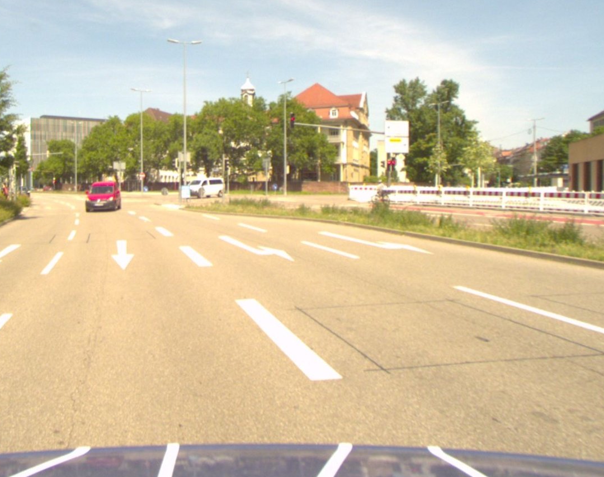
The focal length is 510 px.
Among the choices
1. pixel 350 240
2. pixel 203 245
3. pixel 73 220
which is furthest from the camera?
pixel 73 220

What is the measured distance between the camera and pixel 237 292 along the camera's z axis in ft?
26.4

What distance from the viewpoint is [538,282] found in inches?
369

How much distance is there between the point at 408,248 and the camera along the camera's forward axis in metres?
13.4

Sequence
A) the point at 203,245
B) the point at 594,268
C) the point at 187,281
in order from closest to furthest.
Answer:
the point at 187,281 < the point at 594,268 < the point at 203,245

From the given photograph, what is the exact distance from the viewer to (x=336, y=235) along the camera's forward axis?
52.7 ft

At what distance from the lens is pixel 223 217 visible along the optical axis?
78.2ft

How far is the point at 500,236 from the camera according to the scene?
14452 millimetres

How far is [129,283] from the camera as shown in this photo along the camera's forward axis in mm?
8356

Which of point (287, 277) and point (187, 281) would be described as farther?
point (287, 277)

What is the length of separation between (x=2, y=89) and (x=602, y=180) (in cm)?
3830

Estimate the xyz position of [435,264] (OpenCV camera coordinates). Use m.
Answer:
(2.37, 0.46, 11.08)

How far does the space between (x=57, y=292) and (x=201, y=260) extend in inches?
154

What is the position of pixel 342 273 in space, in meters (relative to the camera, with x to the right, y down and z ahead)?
(0.56, 0.61, 9.92)

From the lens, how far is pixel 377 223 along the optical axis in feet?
56.9

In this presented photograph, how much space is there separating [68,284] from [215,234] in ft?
27.8

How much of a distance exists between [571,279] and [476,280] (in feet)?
4.89

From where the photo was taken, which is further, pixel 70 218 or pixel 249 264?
pixel 70 218

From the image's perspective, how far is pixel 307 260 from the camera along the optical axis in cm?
1133

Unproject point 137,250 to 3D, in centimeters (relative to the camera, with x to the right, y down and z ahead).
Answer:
(-426, 35, 1236)

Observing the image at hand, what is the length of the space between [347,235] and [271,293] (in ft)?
27.1

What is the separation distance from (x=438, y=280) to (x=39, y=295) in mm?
6577
